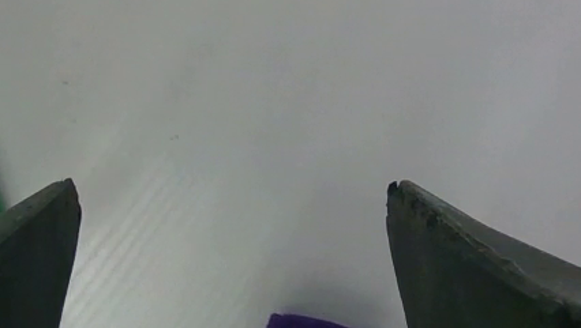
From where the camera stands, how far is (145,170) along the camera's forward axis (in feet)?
0.912

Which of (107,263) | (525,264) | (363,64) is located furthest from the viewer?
(363,64)

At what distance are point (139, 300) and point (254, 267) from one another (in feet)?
0.178

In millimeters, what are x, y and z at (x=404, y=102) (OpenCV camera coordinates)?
(54, -30, 287)

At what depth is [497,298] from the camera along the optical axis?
90 millimetres

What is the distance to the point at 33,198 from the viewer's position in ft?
0.408

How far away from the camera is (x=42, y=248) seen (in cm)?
11.7

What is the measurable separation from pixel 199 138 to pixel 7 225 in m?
0.178

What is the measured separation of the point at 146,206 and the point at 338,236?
0.296ft

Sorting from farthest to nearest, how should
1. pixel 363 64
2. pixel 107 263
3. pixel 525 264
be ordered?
1. pixel 363 64
2. pixel 107 263
3. pixel 525 264

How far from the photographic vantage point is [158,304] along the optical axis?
26.7 cm

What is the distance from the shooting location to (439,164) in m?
0.282

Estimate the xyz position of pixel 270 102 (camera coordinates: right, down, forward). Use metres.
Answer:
(-0.010, -0.030, 0.285)

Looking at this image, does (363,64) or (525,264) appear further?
(363,64)

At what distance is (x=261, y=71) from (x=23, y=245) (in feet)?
0.640

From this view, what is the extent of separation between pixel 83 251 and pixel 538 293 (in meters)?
0.229

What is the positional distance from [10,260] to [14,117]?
0.676 ft

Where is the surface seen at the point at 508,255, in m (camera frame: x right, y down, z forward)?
(0.035, 0.014, 0.099)

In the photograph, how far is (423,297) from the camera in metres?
0.124

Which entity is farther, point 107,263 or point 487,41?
point 487,41

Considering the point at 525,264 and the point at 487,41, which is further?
the point at 487,41

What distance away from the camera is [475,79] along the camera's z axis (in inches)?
11.41

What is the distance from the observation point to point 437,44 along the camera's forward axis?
0.293m
